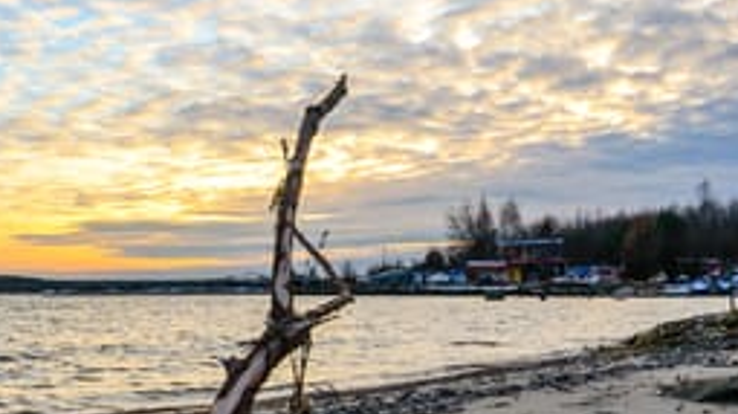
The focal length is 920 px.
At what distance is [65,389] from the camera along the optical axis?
1889 centimetres

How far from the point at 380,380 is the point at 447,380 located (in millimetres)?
1604

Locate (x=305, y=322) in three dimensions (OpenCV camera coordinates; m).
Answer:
(-0.29, 0.51, 4.05)

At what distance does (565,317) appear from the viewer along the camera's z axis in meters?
57.7

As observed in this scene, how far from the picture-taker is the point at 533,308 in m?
76.5

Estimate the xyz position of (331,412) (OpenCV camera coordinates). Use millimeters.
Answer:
(-579, 2916, 13218)

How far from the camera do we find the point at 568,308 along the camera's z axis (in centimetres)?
7456

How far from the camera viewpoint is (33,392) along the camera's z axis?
1820cm

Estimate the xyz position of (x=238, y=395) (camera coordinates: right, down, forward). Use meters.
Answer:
(-0.55, 0.78, 3.81)

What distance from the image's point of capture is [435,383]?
18.2 meters

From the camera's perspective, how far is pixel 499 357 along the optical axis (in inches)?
1030

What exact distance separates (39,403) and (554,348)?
17605mm

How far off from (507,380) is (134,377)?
8831 millimetres

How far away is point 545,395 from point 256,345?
10420 mm

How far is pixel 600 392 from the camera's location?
13.1 meters

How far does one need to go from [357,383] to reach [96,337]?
899 inches

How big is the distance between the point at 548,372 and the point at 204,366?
9508 mm

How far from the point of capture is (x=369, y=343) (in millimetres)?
33527
